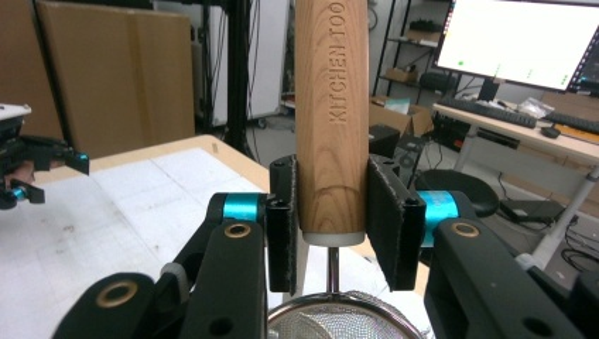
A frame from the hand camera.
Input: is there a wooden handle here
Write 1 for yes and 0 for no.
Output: 1
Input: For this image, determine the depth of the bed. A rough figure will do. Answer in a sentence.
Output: This photo doesn't show any bed.
